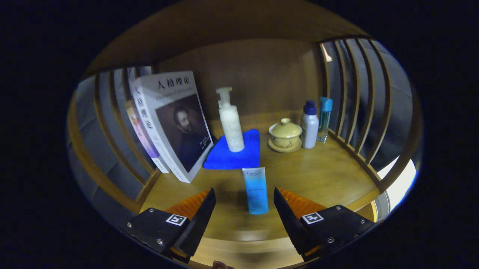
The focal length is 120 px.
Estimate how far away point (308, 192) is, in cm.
18.1
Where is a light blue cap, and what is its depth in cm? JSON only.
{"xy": [326, 104], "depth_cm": 24.2}
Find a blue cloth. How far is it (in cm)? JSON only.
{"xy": [232, 155], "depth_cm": 28.9}
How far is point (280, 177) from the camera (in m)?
0.230
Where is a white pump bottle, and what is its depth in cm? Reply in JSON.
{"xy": [231, 121], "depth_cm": 26.5}
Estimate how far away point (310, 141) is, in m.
0.273
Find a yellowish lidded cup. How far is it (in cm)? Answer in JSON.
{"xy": [285, 133], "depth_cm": 26.5}
